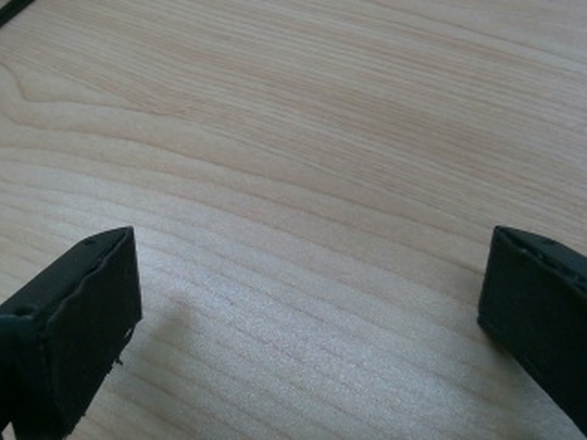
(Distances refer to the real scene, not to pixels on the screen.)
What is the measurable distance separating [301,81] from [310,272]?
0.243 ft

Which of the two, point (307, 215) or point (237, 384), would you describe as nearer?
point (237, 384)

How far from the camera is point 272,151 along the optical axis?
13.0 centimetres

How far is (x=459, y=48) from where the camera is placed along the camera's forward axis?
0.149 meters

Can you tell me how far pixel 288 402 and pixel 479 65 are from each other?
129 mm

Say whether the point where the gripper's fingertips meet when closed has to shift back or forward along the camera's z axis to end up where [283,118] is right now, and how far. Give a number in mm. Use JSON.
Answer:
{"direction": "forward", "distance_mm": 24}

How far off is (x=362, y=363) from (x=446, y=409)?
21 millimetres

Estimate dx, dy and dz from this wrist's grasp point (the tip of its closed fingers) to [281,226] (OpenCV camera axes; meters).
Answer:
(-0.007, -0.005, 0.004)

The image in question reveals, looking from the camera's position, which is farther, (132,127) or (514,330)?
(132,127)

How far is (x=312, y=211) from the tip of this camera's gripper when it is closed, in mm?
11

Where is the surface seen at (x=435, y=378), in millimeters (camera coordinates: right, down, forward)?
(33, 37, 95)

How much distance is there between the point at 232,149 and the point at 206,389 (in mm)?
74

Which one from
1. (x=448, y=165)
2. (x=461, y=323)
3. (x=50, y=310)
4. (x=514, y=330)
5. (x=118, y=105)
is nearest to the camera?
(x=50, y=310)

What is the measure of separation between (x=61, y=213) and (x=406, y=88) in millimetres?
122

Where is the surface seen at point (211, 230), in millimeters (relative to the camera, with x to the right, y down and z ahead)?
(-24, 3, 117)

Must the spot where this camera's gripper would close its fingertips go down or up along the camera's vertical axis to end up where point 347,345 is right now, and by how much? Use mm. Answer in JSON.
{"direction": "down", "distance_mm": 25}

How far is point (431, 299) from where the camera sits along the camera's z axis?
0.104 m

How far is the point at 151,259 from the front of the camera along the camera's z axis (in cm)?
11.3

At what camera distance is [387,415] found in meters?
0.091

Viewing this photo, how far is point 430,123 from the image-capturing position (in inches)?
5.22

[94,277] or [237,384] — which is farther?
[237,384]

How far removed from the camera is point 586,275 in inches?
2.63

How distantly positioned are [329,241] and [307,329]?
2.6cm

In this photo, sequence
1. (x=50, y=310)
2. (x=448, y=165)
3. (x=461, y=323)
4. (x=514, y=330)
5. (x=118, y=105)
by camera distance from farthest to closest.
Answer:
(x=118, y=105) → (x=448, y=165) → (x=461, y=323) → (x=514, y=330) → (x=50, y=310)

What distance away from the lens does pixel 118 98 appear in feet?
0.480

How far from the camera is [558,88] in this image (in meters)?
0.137

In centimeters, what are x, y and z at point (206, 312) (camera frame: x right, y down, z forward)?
(-2.3, 2.5, 10.5)
